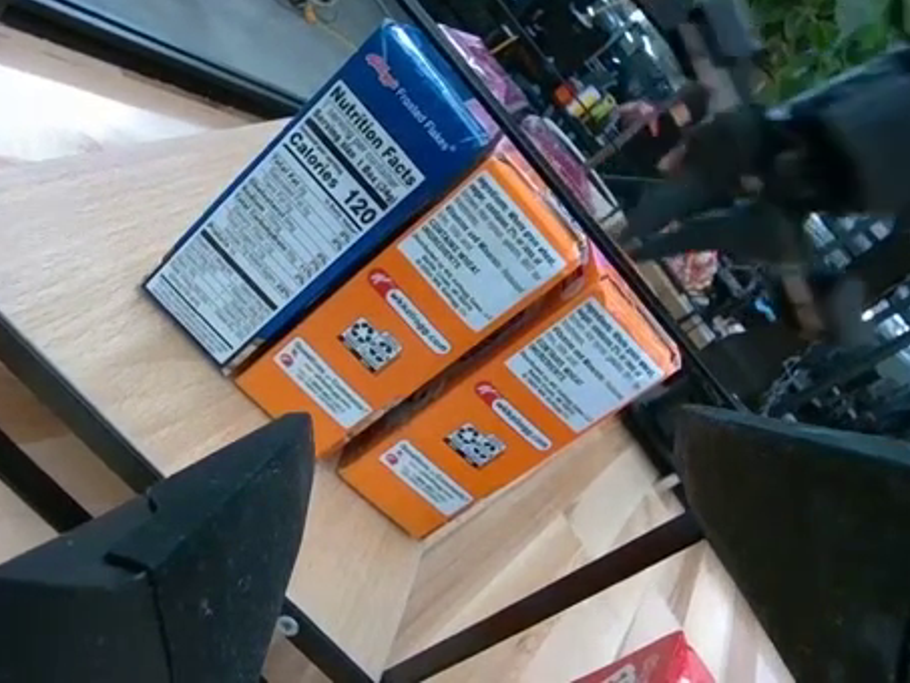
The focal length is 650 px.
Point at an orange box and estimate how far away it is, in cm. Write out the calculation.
Pixel: (489, 252)
Opposite edges: (371, 261), (458, 358)
Size in the image = sqrt((458 - 371)**2 + (358 - 261)**2) = 130 px
Real size ~ 4.0 cm
Depth = focal length * real size / size in the image = 650 * 4.0 / 130 = 20.0 cm
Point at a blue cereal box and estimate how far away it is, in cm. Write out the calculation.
Pixel: (384, 139)
Opposite edges: (268, 147), (373, 253)
Size in the image = sqrt((373 - 268)**2 + (253 - 147)**2) = 149 px
Real size ~ 4.2 cm
Depth = focal length * real size / size in the image = 650 * 4.2 / 149 = 18.3 cm
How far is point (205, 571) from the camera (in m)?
0.072
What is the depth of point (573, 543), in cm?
49.1
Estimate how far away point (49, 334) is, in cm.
18.2
